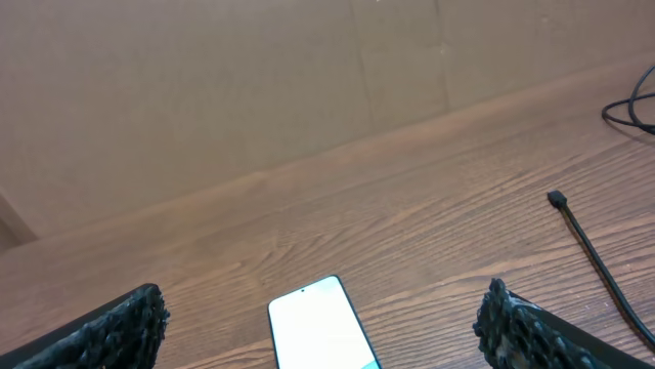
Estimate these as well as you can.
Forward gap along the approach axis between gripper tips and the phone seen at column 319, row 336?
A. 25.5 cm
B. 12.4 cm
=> B
